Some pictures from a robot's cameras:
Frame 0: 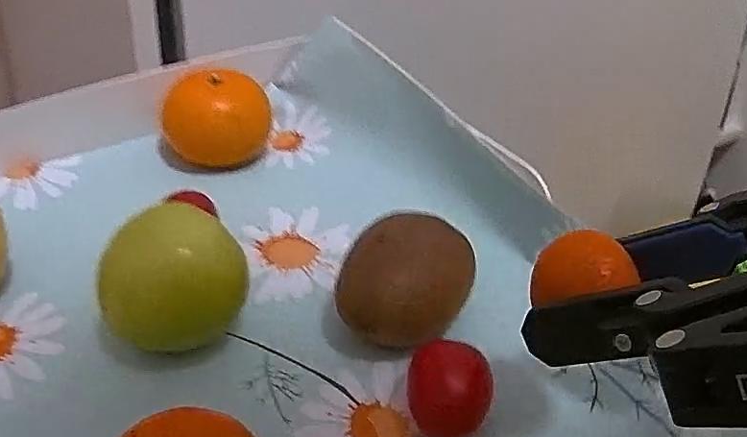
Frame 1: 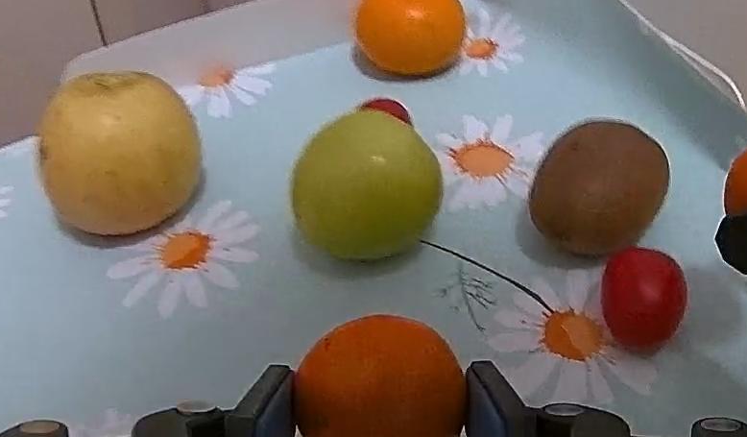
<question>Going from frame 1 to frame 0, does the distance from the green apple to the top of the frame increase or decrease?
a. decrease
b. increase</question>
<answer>b</answer>
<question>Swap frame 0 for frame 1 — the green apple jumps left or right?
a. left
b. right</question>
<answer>b</answer>
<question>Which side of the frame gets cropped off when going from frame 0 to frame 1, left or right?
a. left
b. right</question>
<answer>b</answer>
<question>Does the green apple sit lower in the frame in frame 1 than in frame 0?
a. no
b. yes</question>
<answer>a</answer>
